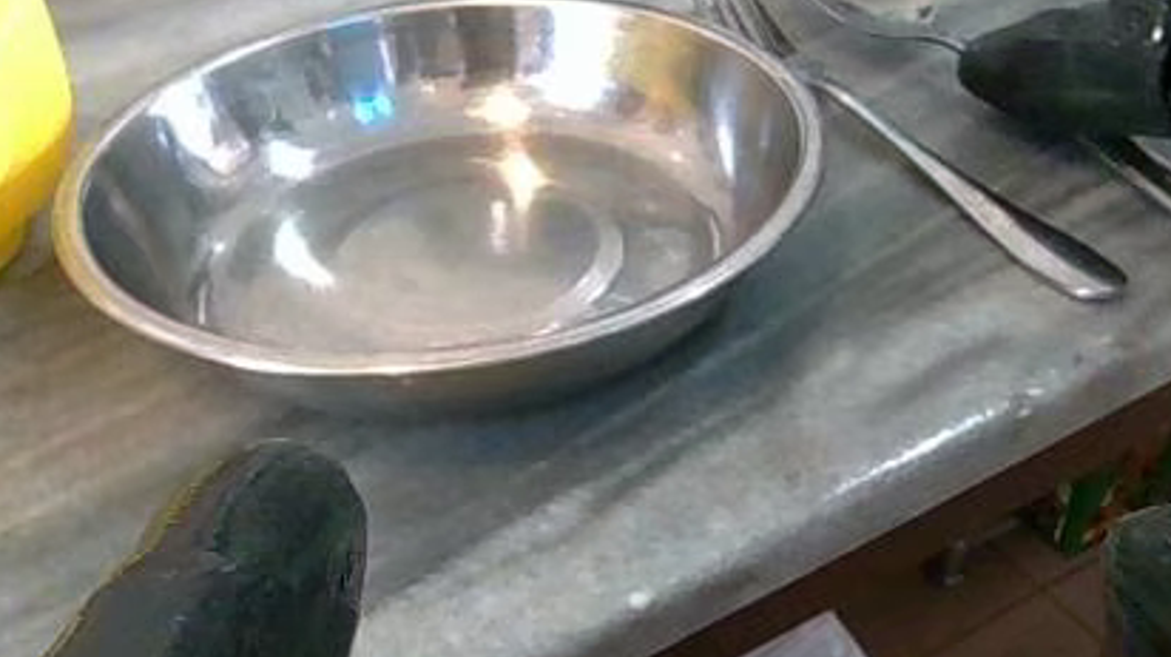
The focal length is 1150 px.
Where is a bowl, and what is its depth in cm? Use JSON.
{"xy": [433, 177], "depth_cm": 27.6}
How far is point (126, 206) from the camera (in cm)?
24.0
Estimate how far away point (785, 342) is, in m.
0.238
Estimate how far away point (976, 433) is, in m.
0.220
